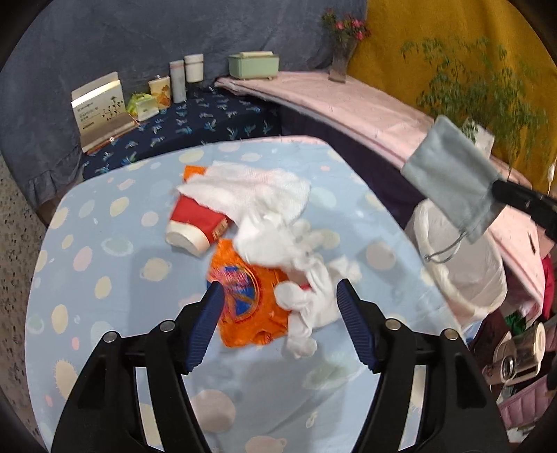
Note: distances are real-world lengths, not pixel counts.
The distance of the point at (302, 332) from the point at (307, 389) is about 0.071 m.
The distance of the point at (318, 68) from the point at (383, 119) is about 0.748 m.
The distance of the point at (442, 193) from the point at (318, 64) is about 1.257 m.
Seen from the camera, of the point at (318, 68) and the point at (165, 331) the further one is the point at (318, 68).
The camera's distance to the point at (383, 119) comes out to 0.568 m.
